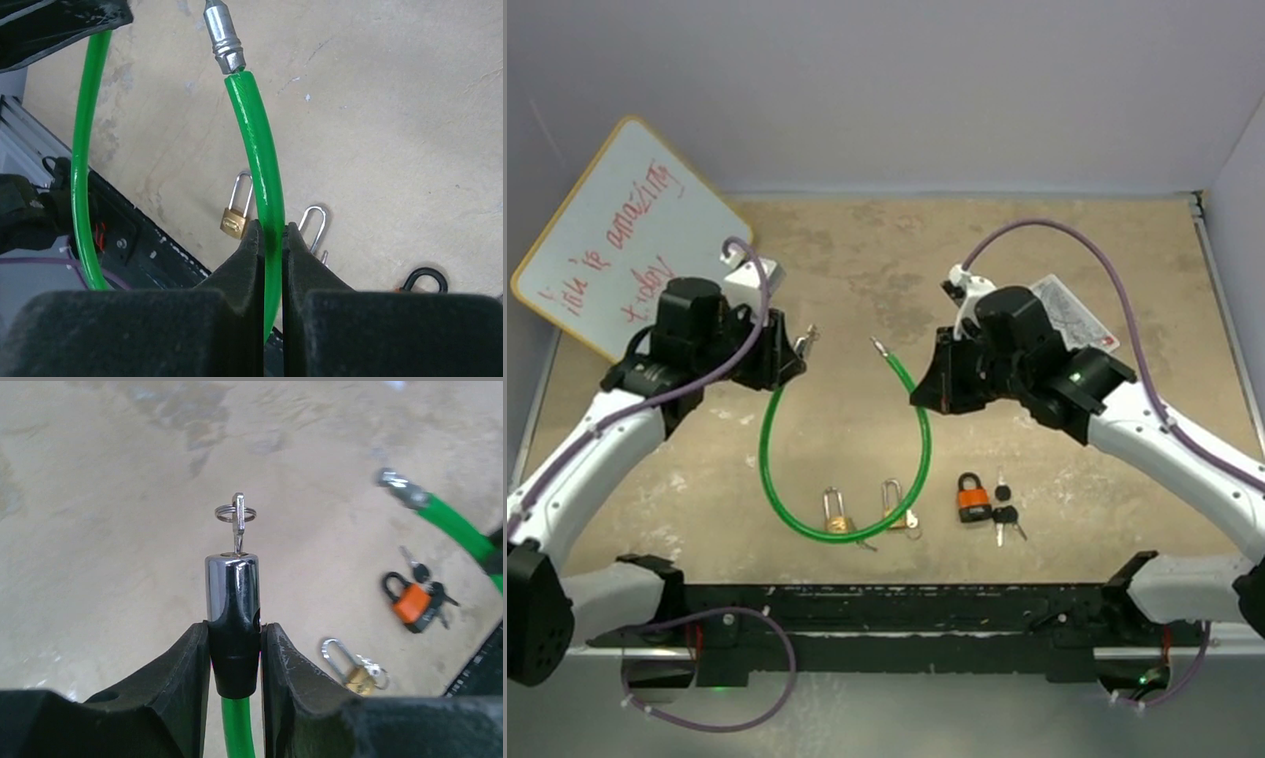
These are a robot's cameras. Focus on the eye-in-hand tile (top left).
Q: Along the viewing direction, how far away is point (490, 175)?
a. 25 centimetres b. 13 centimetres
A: a
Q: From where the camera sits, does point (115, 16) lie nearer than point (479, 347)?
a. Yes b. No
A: b
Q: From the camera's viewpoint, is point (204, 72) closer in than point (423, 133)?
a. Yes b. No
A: b
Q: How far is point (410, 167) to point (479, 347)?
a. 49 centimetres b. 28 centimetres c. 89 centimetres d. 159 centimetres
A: b
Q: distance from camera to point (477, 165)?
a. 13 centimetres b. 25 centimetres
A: b
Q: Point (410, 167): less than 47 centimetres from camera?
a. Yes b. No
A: a
